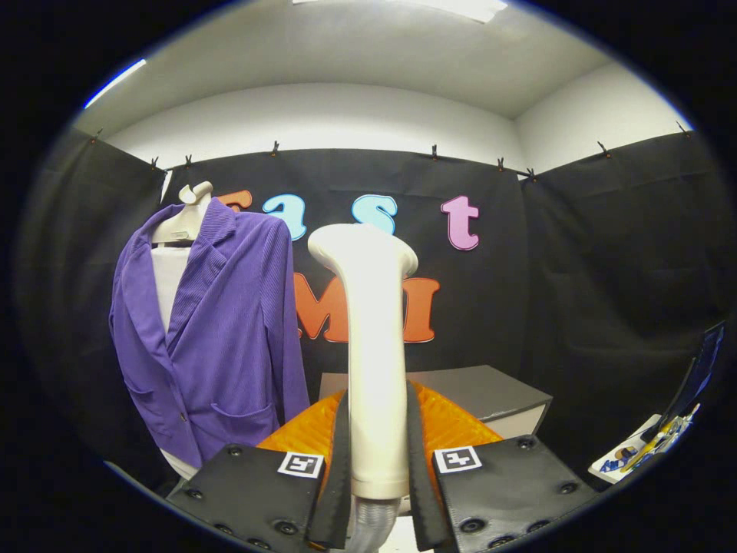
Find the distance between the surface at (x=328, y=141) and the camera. 1.43 m
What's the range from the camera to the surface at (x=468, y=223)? 1.07 m
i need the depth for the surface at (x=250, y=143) 1.37 m
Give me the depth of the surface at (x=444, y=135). 1.55 m
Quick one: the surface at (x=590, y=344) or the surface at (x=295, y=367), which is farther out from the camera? The surface at (x=590, y=344)
